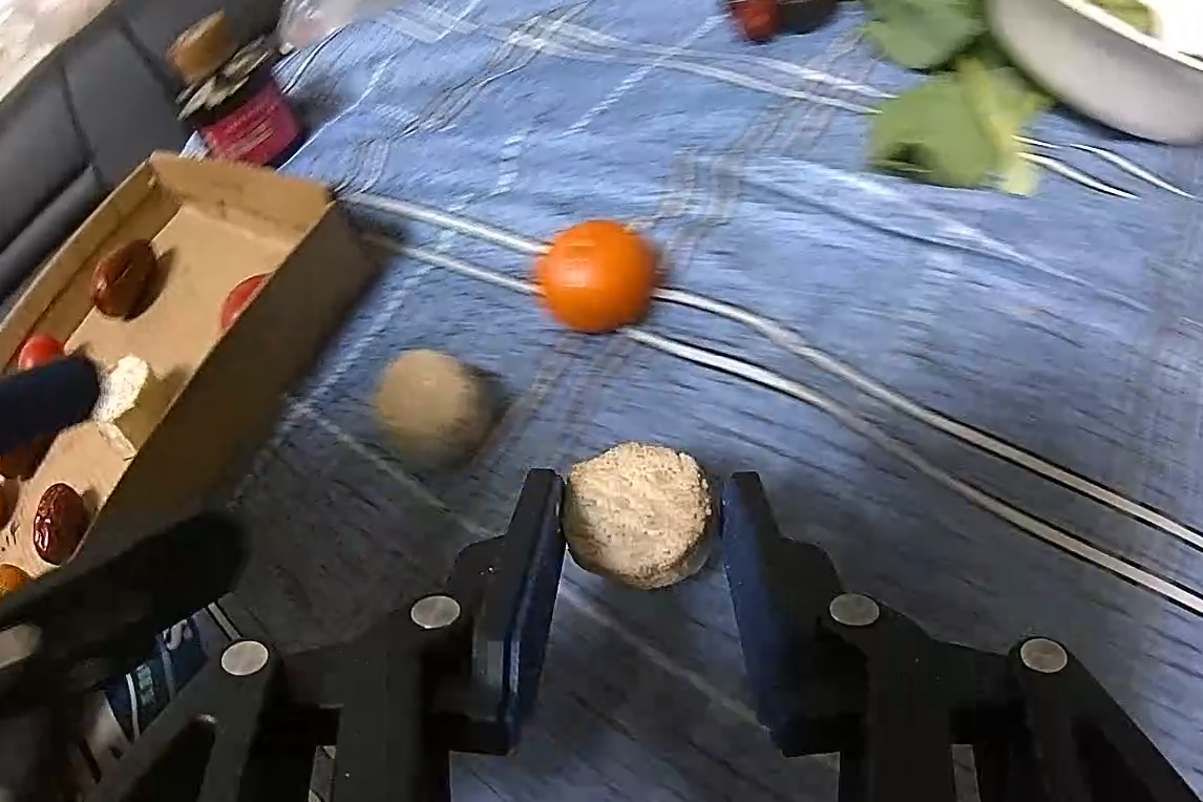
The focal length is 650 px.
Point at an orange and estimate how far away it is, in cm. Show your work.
Pixel: (598, 275)
Edge pixels: (559, 323), (639, 232)
Apparent size = √((639 − 559)² + (323 − 232)²) = 121 px
Actual size ≈ 3.3 cm
Distance = focal length × actual size / apparent size = 650 × 3.3 / 121 = 17.7 cm
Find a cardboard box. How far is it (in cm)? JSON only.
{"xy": [245, 325], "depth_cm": 17.2}
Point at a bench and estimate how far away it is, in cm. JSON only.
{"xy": [159, 46], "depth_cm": 78.6}
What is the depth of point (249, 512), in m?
0.168
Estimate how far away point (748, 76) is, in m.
0.256
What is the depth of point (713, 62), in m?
0.268
